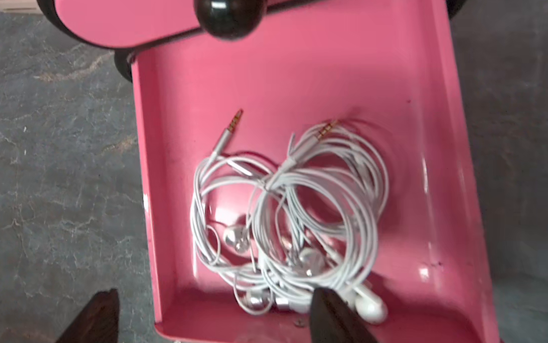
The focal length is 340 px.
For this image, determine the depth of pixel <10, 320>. 30.5 centimeters.
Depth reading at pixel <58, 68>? 36.3 centimeters.
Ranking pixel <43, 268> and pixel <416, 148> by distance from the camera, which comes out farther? Pixel <43, 268>.
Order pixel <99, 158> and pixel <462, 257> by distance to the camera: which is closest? Pixel <462, 257>.
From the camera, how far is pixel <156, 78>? 21.1 centimeters.
